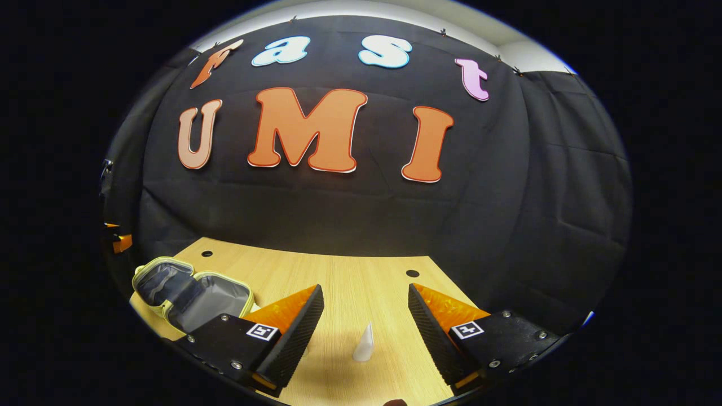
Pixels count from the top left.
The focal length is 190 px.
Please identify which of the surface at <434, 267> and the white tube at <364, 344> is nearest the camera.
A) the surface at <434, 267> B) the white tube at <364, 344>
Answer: B
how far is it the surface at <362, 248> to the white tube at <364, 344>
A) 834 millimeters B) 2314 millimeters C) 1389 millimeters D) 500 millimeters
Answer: D
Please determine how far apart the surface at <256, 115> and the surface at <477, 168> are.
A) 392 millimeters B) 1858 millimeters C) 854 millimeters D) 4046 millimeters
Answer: C
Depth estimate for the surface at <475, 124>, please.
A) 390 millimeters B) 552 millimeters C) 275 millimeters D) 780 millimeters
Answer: B
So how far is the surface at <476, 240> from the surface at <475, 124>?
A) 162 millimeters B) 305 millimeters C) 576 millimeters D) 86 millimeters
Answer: C
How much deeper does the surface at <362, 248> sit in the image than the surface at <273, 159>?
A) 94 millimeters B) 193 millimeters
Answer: B
